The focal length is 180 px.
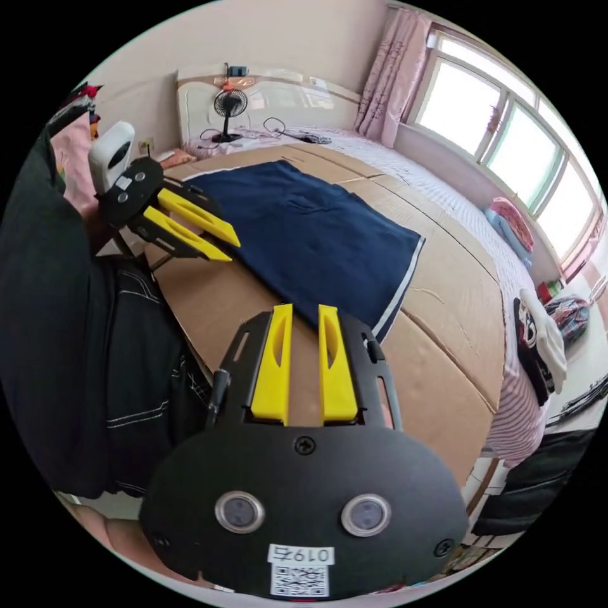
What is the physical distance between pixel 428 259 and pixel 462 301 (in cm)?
22.9

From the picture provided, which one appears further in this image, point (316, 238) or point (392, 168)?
point (392, 168)

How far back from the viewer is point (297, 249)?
49.5cm

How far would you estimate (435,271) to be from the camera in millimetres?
611

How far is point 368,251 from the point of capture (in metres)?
0.528

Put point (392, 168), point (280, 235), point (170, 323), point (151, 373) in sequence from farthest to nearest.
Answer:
point (392, 168)
point (280, 235)
point (170, 323)
point (151, 373)

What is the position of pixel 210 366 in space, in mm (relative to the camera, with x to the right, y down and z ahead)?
(-210, 124, 350)

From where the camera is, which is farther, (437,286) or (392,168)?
(392,168)

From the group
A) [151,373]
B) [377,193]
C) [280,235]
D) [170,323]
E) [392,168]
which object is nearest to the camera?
[151,373]

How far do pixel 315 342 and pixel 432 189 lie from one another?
101.81 inches

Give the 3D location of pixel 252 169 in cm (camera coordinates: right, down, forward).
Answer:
(-27.9, -72.8, 73.7)

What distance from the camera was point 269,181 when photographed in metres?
0.680

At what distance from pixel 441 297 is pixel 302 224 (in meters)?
0.560

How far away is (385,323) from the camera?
0.412m

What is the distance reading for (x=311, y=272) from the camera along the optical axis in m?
0.464

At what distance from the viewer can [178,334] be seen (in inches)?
14.56

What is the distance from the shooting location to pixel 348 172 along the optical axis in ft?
3.278

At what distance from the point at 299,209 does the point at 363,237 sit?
250mm

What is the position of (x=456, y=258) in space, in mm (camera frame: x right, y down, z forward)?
(788, -270, 715)

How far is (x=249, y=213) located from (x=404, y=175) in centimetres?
214.3

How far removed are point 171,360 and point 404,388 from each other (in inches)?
21.64

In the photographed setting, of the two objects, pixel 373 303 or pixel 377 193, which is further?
pixel 377 193

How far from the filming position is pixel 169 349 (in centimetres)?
33.1
